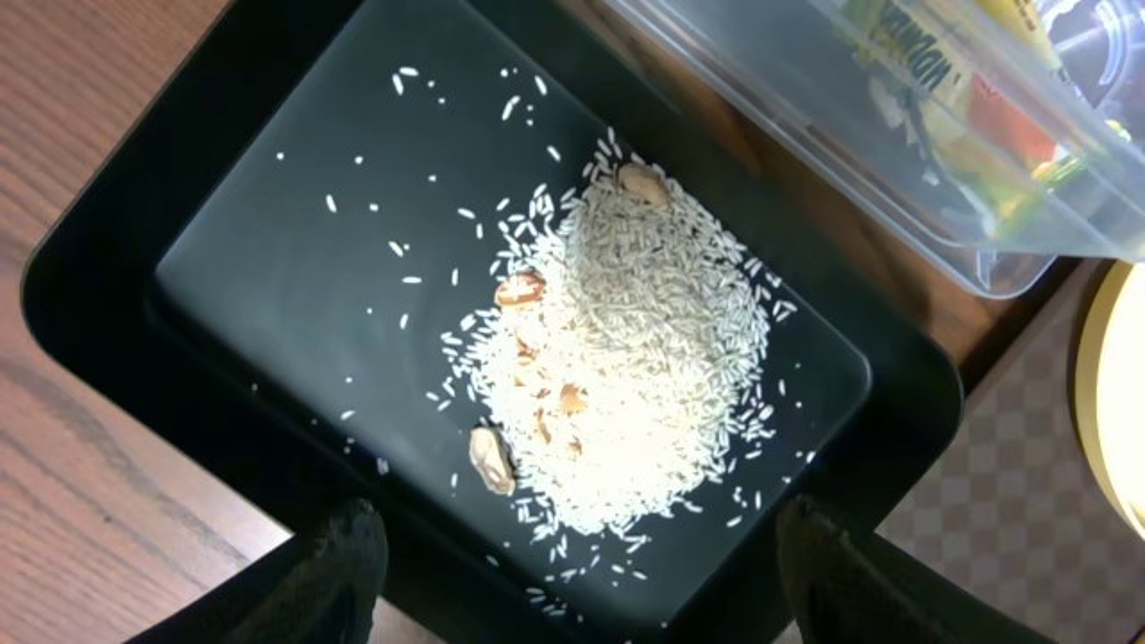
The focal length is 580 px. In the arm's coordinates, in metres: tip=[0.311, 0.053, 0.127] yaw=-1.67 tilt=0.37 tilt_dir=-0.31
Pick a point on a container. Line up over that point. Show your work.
Container: pixel (786, 108)
Where the gripper would land: (546, 379)
Offset right in the image ≈ 0.089 m
Offset up in the image ≈ 0.104 m
Image right, in the arm's axes = (cos(yaw), sin(yaw)) = (cos(-1.67), sin(-1.67)) = (-0.099, -0.995)
Image up, in the arm's axes = (-sin(yaw), cos(yaw)) = (0.995, -0.099)
Move = offset right × image right + offset up × image up = 0.089 × (-0.099, -0.995) + 0.104 × (0.995, -0.099) = (0.095, -0.099) m
Goal = tip + move = (0.311, 0.053) + (0.095, -0.099) = (0.406, -0.046) m
Distance to move = √(0.095² + (-0.099)²) = 0.137 m
Lined up already (within 0.02 m)? 0.137 ≥ 0.02, so no
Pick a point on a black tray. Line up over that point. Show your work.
Black tray: pixel (235, 233)
Where the gripper would land: (546, 379)
Offset right in the image ≈ -0.117 m
Offset up in the image ≈ 0.055 m
Image right, in the arm's axes = (cos(yaw), sin(yaw)) = (cos(-1.67), sin(-1.67)) = (-0.099, -0.995)
Image up, in the arm's axes = (-sin(yaw), cos(yaw)) = (0.995, -0.099)
Move = offset right × image right + offset up × image up = -0.117 × (-0.099, -0.995) + 0.055 × (0.995, -0.099) = (0.066, 0.111) m
Goal = tip + move = (0.311, 0.053) + (0.066, 0.111) = (0.377, 0.164) m
Distance to move = √(0.066² + 0.111²) = 0.129 m
Lined up already (within 0.02 m)? 0.129 ≥ 0.02, so no
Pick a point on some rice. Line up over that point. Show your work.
Rice: pixel (625, 374)
Where the gripper would land: (546, 379)
Offset right in the image ≈ 0.031 m
Offset up in the image ≈ 0.002 m
Image right, in the arm's axes = (cos(yaw), sin(yaw)) = (cos(-1.67), sin(-1.67)) = (-0.099, -0.995)
Image up, in the arm's axes = (-sin(yaw), cos(yaw)) = (0.995, -0.099)
Move = offset right × image right + offset up × image up = 0.031 × (-0.099, -0.995) + 0.002 × (0.995, -0.099) = (-0.001, -0.031) m
Goal = tip + move = (0.311, 0.053) + (-0.001, -0.031) = (0.310, 0.022) m
Distance to move = √((-0.001)² + (-0.031)²) = 0.031 m
Lined up already (within 0.02 m)? 0.031 ≥ 0.02, so no
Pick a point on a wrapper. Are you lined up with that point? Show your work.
Wrapper: pixel (959, 90)
Where the gripper would land: (546, 379)
Offset right in the image ≈ 0.113 m
Offset up in the image ≈ 0.095 m
Image right, in the arm's axes = (cos(yaw), sin(yaw)) = (cos(-1.67), sin(-1.67)) = (-0.099, -0.995)
Image up, in the arm's axes = (-sin(yaw), cos(yaw)) = (0.995, -0.099)
Move = offset right × image right + offset up × image up = 0.113 × (-0.099, -0.995) + 0.095 × (0.995, -0.099) = (0.083, -0.122) m
Goal = tip + move = (0.311, 0.053) + (0.083, -0.122) = (0.394, -0.069) m
Distance to move = √(0.083² + (-0.122)²) = 0.148 m
Lined up (within 0.02 m)? 0.148 ≥ 0.02, so no
